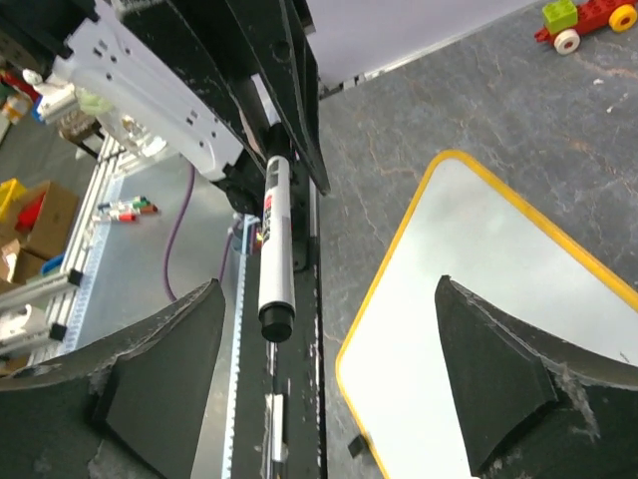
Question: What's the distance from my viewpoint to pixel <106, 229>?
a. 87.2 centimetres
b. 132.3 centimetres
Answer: a

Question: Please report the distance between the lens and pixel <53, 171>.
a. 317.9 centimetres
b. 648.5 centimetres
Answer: a

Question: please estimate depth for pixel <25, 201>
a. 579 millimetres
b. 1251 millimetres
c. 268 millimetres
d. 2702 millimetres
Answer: d

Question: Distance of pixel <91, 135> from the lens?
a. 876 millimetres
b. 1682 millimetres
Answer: b

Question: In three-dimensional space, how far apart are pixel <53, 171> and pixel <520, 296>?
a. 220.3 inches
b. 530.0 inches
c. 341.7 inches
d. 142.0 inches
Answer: d

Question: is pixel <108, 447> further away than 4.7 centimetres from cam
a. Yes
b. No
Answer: a

